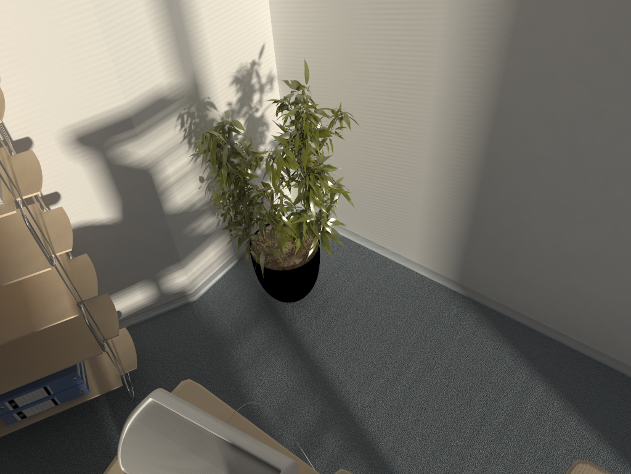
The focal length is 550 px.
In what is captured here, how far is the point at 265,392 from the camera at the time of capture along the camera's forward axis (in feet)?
7.76

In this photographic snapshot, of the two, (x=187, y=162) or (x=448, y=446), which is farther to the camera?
(x=187, y=162)

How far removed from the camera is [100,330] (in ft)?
6.84

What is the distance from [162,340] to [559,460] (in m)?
1.77

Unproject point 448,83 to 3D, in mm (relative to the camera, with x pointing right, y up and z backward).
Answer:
(495, 568, -2028)

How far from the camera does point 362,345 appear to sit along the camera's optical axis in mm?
2504

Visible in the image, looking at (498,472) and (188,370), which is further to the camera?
(188,370)

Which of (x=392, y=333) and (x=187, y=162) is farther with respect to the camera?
(x=392, y=333)

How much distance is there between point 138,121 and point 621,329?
2.08m

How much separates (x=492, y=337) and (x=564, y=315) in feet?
1.05

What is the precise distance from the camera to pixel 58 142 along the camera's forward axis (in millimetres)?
1933

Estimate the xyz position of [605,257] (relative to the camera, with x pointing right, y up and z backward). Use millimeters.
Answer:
(1100, -78, -2073)

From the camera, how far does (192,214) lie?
2493 mm

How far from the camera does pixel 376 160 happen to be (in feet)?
8.25

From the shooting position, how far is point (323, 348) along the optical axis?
2.50 m

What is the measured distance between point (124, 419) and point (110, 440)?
0.31ft

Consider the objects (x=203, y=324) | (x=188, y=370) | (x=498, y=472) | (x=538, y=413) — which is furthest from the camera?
(x=203, y=324)

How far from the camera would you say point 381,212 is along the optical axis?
2715 mm

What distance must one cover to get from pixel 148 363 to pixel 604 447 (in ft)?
6.37

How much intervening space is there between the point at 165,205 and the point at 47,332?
2.25 ft

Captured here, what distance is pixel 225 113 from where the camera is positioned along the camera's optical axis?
2082 millimetres

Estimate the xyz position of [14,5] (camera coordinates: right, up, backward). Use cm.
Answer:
(-89, 68, -161)

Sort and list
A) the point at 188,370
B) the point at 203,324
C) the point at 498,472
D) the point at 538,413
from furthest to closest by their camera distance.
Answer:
the point at 203,324
the point at 188,370
the point at 538,413
the point at 498,472
